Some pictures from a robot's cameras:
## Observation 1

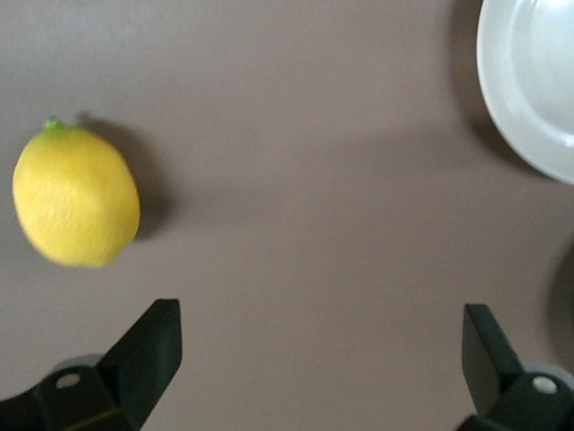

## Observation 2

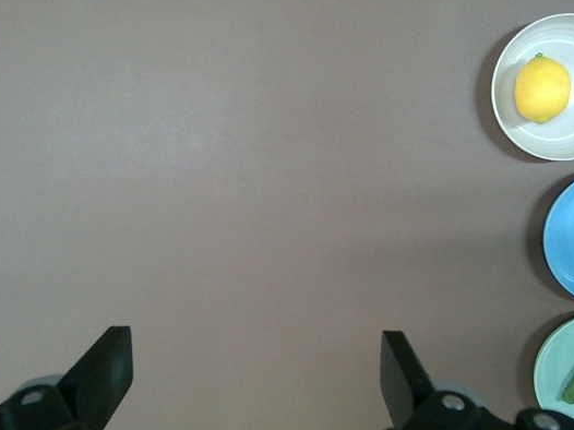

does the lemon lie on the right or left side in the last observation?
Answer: Right
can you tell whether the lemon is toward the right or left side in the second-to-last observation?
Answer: Left
